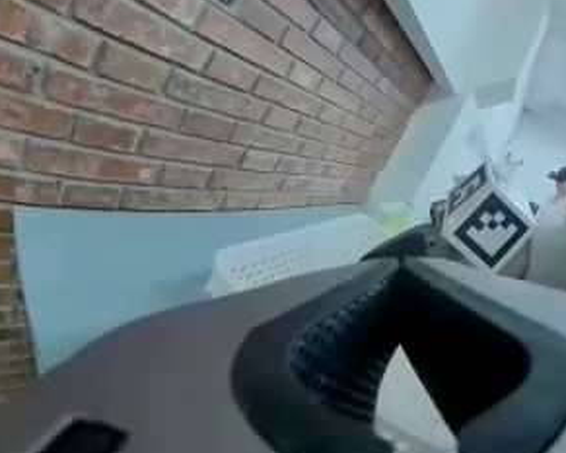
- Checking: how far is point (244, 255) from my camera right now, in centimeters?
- Looks like 33.4 centimeters.
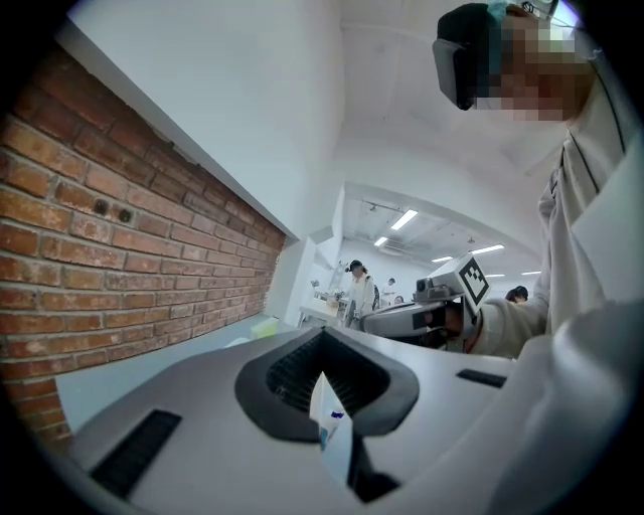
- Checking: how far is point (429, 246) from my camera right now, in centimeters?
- Looks like 490.6 centimeters.
